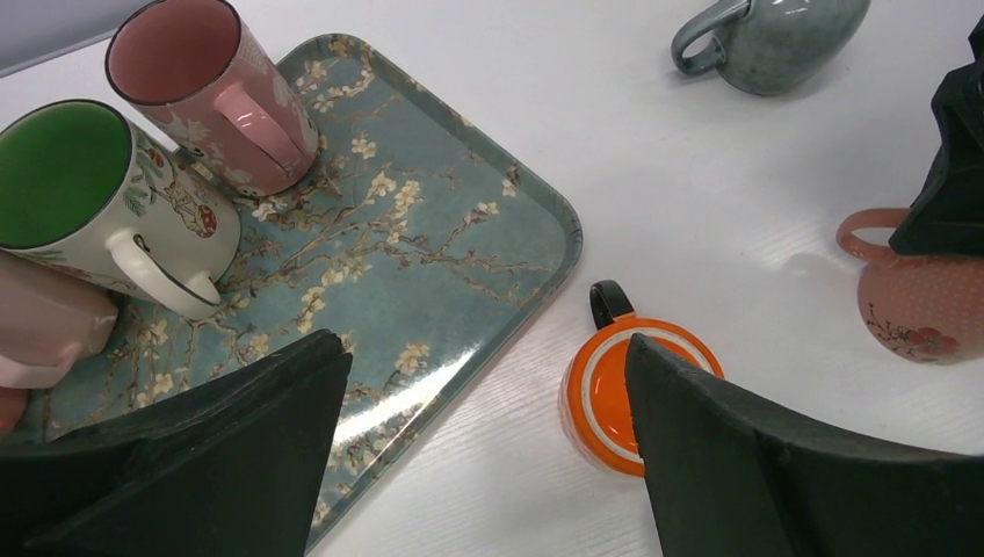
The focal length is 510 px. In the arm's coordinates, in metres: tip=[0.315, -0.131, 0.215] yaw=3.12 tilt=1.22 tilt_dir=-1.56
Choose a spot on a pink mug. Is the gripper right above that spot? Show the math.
Pink mug: at (920, 293)
Spot straight below the gripper: (520, 405)
Gap right in the picture: about 0.246 m
Gap up in the picture: about 0.062 m
Picture right, in the arm's axes = (cos(yaw), sin(yaw)) = (cos(3.12), sin(3.12)) = (-1.000, 0.022)
Picture up, in the arm's axes = (-sin(yaw), cos(yaw)) = (-0.022, -1.000)
Move = gap right * picture right + gap up * picture up = 0.246 * (-1.000, 0.022) + 0.062 * (-0.022, -1.000) = (-0.247, -0.057) m
Goal = tip + move = (0.315, -0.131) + (-0.247, -0.057) = (0.068, -0.188) m
Distance to move = sqrt((-0.247)^2 + (-0.057)^2) = 0.253 m
Lined up (within 0.02 m)? 0.253 >= 0.02, so no
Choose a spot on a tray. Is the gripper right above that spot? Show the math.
Tray: at (411, 252)
Spot straight below the gripper: (520, 405)
Gap right in the picture: about -0.079 m
Gap up in the picture: about 0.109 m
Picture right, in the arm's axes = (cos(yaw), sin(yaw)) = (cos(3.12), sin(3.12)) = (-1.000, 0.022)
Picture up, in the arm's axes = (-sin(yaw), cos(yaw)) = (-0.022, -1.000)
Move = gap right * picture right + gap up * picture up = -0.079 * (-1.000, 0.022) + 0.109 * (-0.022, -1.000) = (0.077, -0.111) m
Goal = tip + move = (0.315, -0.131) + (0.077, -0.111) = (0.392, -0.242) m
Distance to move = sqrt(0.077^2 + (-0.111)^2) = 0.135 m
Lined up (within 0.02 m)? 0.135 >= 0.02, so no
